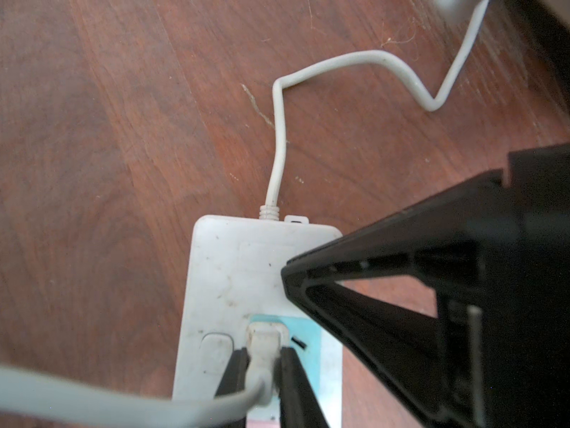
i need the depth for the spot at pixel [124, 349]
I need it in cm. That's 13.2cm.
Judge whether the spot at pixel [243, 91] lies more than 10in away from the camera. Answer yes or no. No.
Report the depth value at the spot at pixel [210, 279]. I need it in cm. Maybe 11.8cm.
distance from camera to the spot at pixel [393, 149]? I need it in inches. The depth is 6.8in.
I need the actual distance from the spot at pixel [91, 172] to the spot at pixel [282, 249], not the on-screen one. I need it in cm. It's about 13.3cm.
